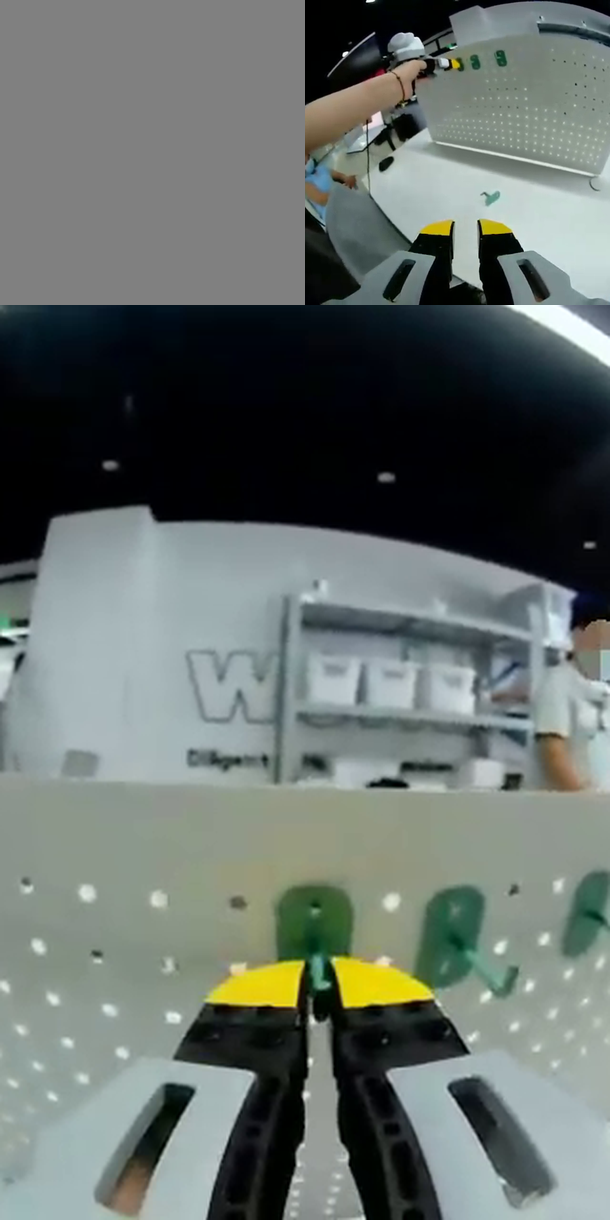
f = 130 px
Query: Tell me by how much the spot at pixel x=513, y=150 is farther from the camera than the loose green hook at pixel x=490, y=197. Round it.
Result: 10 cm
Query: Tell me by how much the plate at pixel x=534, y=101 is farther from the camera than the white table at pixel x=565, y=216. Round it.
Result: 7 cm
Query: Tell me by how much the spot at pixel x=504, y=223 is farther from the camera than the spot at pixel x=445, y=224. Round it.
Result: 17 cm
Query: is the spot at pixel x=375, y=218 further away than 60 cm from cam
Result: No
